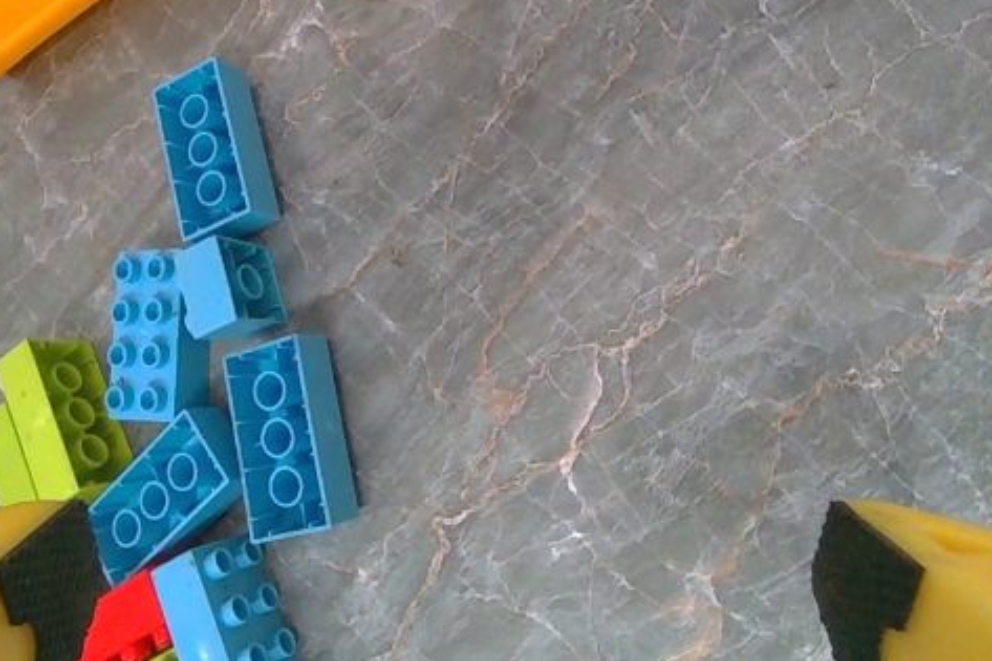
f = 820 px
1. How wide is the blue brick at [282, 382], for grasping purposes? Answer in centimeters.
The blue brick at [282, 382]: about 3.7 cm.
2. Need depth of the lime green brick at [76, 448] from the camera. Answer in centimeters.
Roughly 30.5 cm.
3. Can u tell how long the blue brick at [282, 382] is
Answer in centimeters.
close to 6.4 cm
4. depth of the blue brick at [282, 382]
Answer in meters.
Maybe 0.287 m.
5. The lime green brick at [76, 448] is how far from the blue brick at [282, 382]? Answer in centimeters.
I get 8.7 cm.
